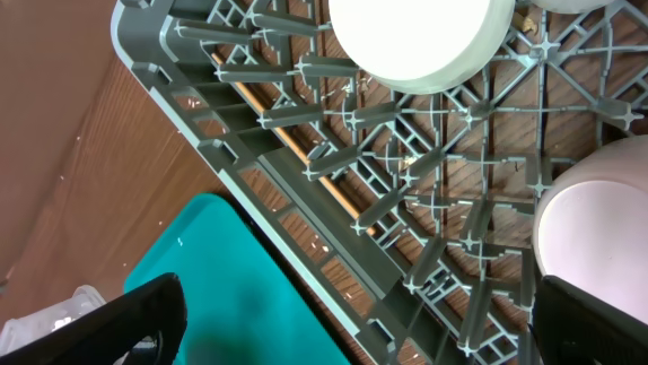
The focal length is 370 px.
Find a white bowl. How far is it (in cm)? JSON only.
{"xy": [418, 15], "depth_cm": 20.5}
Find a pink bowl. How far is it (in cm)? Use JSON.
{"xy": [632, 240], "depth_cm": 17.6}
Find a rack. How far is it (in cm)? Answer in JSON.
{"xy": [361, 331], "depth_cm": 26.0}
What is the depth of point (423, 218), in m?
0.32
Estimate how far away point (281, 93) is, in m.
0.35
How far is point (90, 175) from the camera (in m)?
0.55
